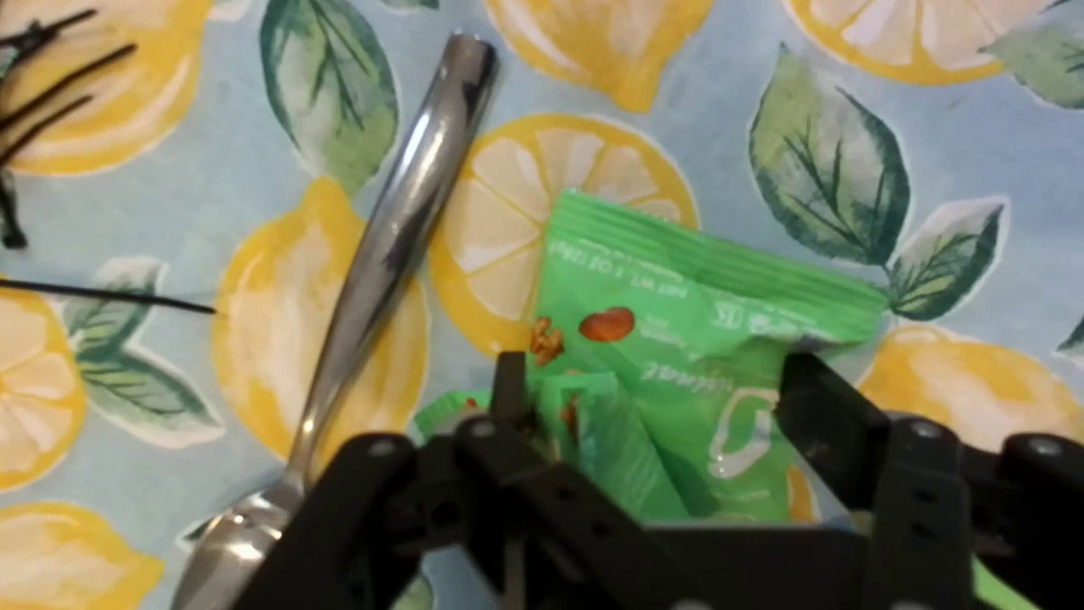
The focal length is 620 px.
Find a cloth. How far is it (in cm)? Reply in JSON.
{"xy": [856, 142], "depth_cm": 16.7}
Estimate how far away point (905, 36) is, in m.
0.163
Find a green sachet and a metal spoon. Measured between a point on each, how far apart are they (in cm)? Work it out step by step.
Green sachet: at (675, 310), depth ≈ 15.8 cm
Metal spoon: at (242, 532), depth ≈ 17.7 cm
Offset in the image plane ≈ 13.5 cm
Depth offset = 17.7 − 15.8 = 1.9 cm
Total distance = √(offset in the image plane² + depth offset²) = √(13.5² + 1.9²) = 13.6 cm
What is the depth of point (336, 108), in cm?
17.3
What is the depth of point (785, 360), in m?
0.162
